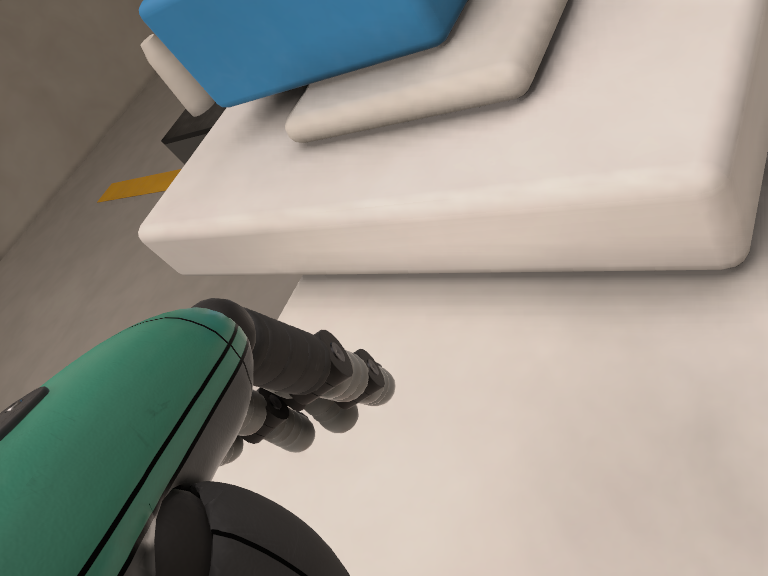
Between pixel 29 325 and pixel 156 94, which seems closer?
pixel 29 325

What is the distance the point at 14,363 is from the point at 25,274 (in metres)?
0.877

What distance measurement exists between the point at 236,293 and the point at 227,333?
2205 millimetres

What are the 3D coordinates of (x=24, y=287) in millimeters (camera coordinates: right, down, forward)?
(-1954, -3, 3539)

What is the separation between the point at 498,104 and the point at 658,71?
0.114 metres

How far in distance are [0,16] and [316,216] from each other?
4.572 m

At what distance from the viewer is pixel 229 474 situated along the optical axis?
0.521 meters

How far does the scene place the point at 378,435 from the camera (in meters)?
0.461

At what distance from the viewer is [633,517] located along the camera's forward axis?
33.4 cm

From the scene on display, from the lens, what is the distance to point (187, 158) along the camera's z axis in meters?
2.293

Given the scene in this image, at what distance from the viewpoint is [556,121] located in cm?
42.9

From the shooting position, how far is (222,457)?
115mm

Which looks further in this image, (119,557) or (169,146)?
(169,146)

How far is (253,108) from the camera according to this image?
2.462ft

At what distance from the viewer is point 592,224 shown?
1.296 ft

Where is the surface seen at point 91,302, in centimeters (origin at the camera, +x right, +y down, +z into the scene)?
(-131.2, 6.5, 292.0)

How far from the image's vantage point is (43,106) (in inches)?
168.69

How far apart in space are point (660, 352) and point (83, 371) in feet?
1.141

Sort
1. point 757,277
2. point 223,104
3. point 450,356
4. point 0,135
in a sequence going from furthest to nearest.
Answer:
point 0,135, point 223,104, point 450,356, point 757,277

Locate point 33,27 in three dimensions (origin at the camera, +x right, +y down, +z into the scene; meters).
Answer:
(-2.280, -1.695, 4.235)

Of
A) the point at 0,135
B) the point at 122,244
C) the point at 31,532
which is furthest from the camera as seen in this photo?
the point at 0,135

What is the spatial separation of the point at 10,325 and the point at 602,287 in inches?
138.62

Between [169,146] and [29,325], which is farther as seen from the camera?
[29,325]
